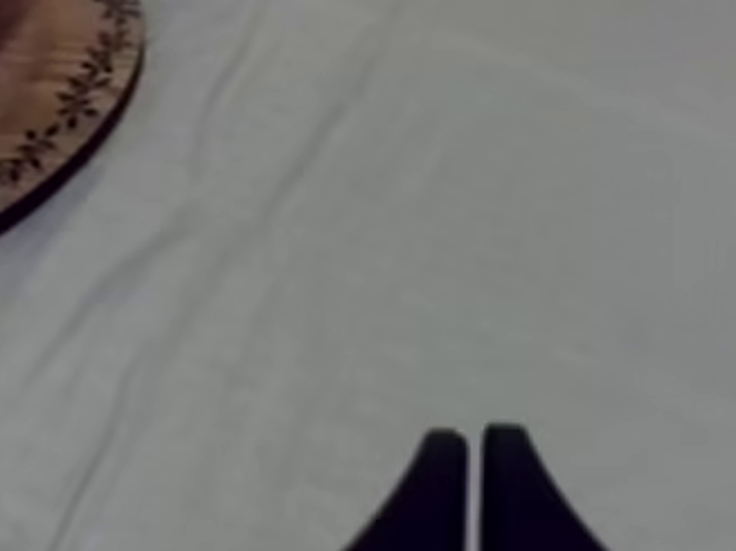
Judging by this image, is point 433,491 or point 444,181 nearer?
point 433,491

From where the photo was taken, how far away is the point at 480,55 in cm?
46.0

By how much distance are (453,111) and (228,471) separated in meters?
0.220

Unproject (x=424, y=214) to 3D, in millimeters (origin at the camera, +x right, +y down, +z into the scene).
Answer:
(24, -26, 378)

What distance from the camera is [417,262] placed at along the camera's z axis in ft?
1.178

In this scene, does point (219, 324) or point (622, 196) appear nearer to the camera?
point (219, 324)

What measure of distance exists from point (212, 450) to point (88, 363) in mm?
60

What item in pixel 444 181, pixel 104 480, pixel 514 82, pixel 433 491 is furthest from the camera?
pixel 514 82

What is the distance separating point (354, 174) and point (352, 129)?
3.1cm

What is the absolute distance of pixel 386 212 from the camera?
37.7cm

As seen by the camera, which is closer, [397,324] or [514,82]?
[397,324]

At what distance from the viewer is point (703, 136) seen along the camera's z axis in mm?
442

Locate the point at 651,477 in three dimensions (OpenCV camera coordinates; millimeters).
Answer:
(102, 74, 301)

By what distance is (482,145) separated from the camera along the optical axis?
1.353 ft

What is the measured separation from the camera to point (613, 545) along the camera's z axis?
0.281 m

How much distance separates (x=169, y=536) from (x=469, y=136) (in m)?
0.238

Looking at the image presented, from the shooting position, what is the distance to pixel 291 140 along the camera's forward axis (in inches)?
15.74

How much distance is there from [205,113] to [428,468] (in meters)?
0.335

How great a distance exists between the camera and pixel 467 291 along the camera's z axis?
351 mm

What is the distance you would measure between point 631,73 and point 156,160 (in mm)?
266

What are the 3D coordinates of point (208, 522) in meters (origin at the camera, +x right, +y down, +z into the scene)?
(-0.053, 0.080, 0.274)

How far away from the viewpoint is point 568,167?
0.409m

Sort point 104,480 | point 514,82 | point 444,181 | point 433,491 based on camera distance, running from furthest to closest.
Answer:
point 514,82 → point 444,181 → point 104,480 → point 433,491
